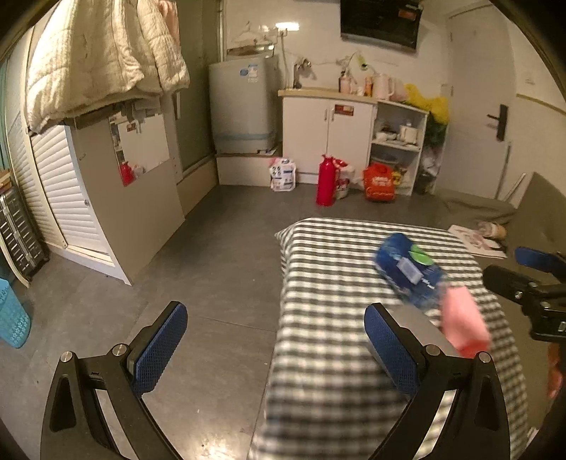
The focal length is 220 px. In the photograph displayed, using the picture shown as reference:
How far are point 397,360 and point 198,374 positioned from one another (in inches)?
30.04

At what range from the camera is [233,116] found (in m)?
1.467

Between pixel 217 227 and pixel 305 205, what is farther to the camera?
pixel 305 205

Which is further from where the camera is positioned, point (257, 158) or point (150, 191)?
point (257, 158)

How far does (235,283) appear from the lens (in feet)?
3.194

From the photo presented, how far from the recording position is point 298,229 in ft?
1.318

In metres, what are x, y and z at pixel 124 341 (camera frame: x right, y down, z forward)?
(-0.634, 0.419, 0.685)

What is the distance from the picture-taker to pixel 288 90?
1.359 metres

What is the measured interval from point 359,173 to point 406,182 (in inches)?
20.29

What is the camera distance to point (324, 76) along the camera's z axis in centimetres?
152.5

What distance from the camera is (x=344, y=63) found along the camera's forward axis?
1399 mm

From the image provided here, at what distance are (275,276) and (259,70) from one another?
1.408m

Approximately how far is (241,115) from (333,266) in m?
1.554

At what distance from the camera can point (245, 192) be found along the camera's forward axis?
171.7cm

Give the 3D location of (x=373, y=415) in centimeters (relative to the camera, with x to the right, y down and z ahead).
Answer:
(9.9, 17.5, 15.1)

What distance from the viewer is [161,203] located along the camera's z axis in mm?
1122

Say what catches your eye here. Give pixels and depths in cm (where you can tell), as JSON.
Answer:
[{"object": "red bottle", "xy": [325, 180], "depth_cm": 140.7}, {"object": "blue basket", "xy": [12, 314]}, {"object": "cup", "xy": [419, 316], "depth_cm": 17.3}]

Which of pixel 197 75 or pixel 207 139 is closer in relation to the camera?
pixel 197 75
